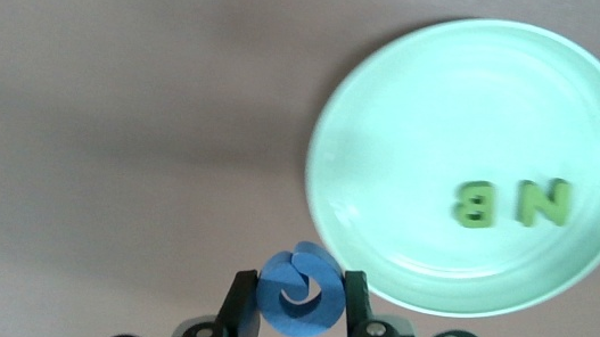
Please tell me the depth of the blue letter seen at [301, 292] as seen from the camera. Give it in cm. 15.1 centimeters.
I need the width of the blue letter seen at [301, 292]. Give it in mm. 31 millimeters.
